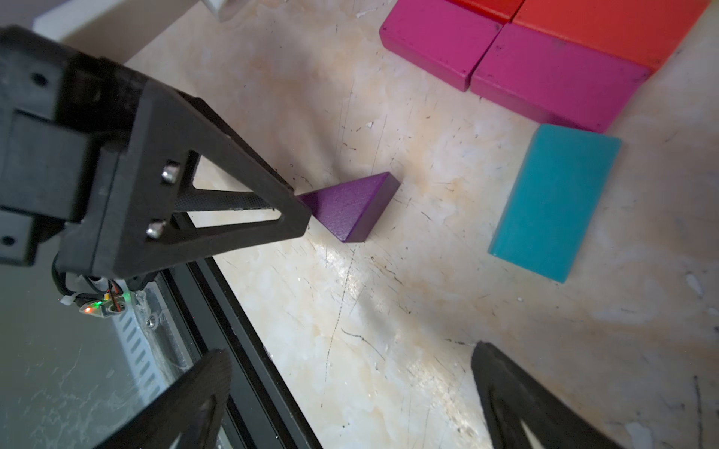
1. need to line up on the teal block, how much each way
right by 3 in, up by 2 in
